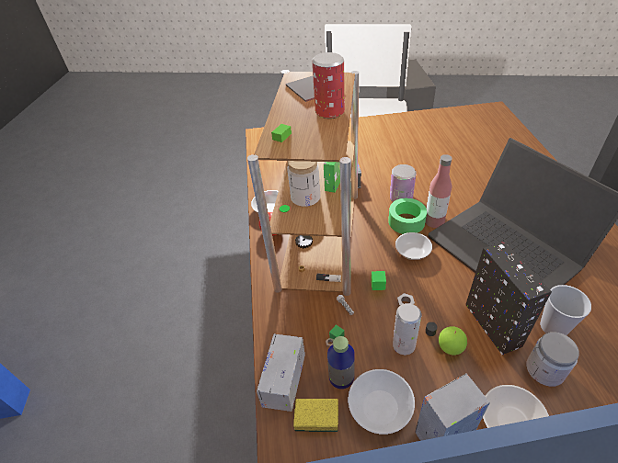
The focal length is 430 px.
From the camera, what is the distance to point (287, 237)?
1.28 metres

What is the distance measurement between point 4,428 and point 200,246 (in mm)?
1051

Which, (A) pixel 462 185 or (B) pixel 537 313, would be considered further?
(A) pixel 462 185

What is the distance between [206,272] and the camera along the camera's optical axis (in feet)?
7.04

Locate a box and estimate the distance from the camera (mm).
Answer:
(281, 373), 895 mm

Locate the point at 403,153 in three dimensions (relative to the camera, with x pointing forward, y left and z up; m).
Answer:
(1.552, -0.342, 0.283)

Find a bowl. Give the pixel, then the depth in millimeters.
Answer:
(381,401), 906 millimeters

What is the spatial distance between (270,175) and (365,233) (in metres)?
0.43

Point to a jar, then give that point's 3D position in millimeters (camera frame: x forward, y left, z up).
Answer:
(553, 358), at (845, -494, -258)

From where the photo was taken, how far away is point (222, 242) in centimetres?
228.8

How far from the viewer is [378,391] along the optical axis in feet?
3.02

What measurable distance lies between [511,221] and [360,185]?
1.572ft

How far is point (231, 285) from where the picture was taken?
207.5cm

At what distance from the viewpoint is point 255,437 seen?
156.3cm

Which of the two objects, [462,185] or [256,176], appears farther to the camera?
[462,185]

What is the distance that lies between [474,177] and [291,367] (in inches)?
36.30

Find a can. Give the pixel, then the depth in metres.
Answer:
(402,182), 1.286 metres

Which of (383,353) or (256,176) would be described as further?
(383,353)

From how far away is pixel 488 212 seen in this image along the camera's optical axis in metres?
1.28

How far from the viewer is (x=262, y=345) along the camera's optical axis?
40.56 inches

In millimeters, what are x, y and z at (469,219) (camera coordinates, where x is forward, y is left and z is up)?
(1270, -482, 38)
